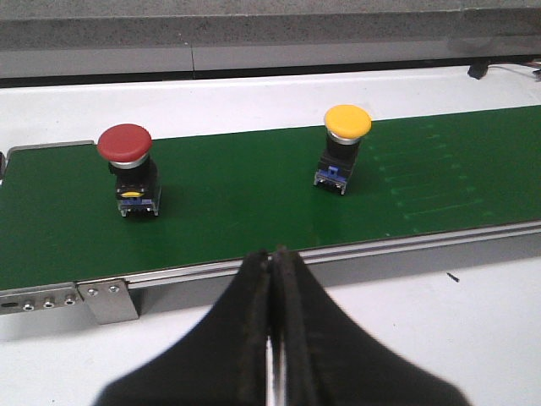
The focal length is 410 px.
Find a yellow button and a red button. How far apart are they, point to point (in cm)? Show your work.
Yellow button: pixel (348, 122), depth ≈ 32.0 cm
Red button: pixel (124, 143), depth ≈ 30.0 cm
Offset in the image plane ≈ 16.6 cm
Depth offset = 32.0 - 30.0 = 2.0 cm
Distance = √(offset in the image plane² + depth offset²) = √(16.6² + 2.0²) = 16.7 cm
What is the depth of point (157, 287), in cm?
38.1
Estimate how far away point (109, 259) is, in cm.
32.1
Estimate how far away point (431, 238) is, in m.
0.351
